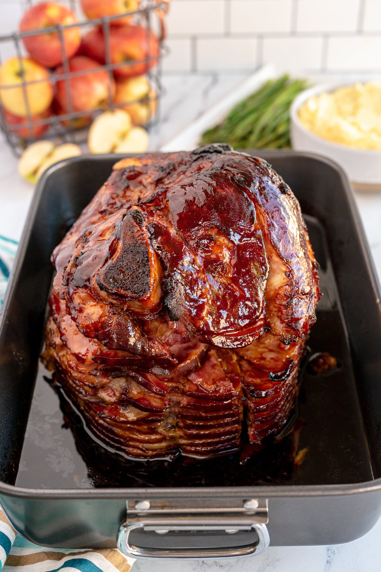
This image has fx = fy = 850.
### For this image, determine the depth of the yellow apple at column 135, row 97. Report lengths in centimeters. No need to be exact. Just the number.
93

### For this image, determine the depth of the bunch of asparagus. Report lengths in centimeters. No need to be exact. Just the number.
93

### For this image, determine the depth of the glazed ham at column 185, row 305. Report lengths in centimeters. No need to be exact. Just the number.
56

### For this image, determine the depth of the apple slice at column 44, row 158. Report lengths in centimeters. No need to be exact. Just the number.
86

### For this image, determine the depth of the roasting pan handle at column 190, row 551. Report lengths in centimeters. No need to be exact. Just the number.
57

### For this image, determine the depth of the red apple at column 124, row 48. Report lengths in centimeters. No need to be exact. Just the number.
90

